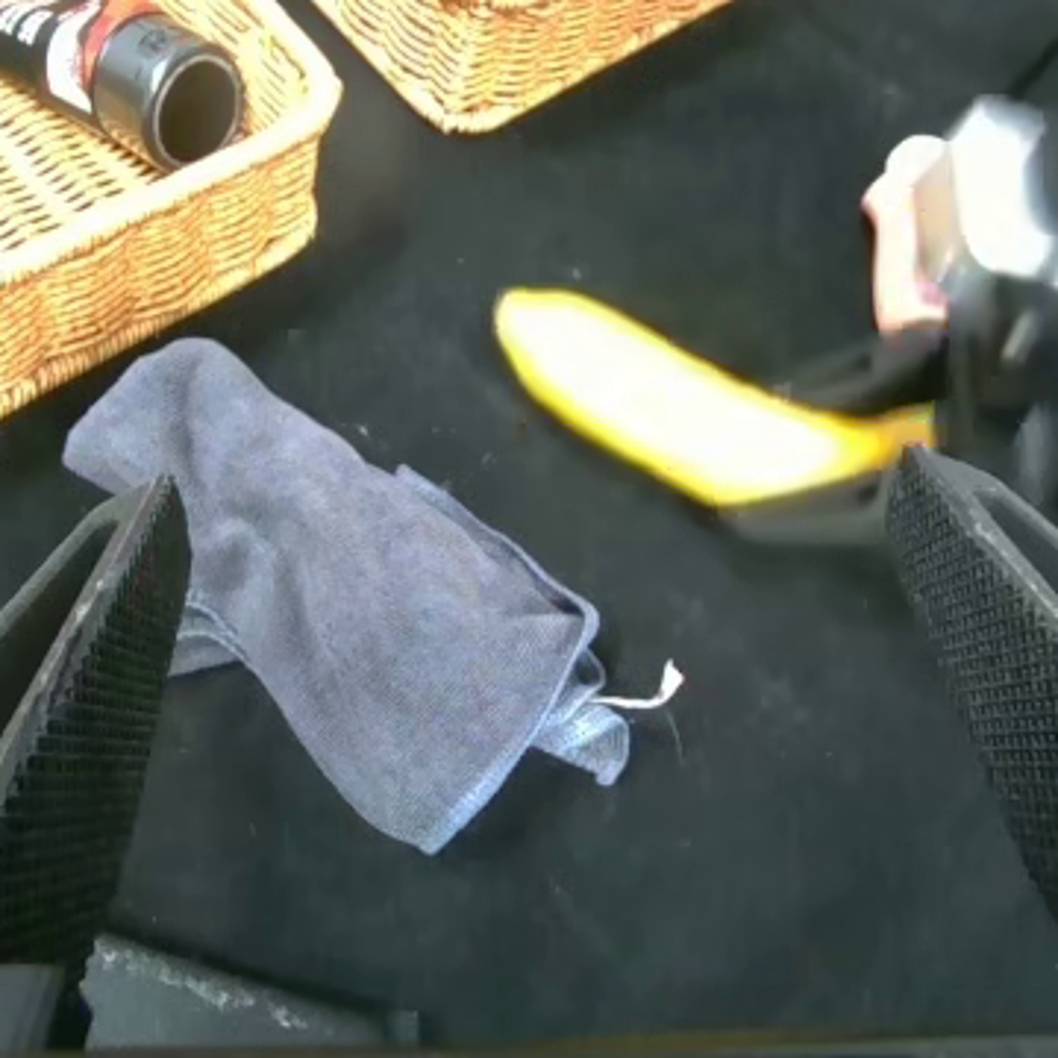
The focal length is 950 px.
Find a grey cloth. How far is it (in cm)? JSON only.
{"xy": [409, 636], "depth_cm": 26.6}
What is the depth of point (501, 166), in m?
0.42
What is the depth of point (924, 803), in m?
0.33
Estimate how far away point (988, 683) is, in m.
0.10
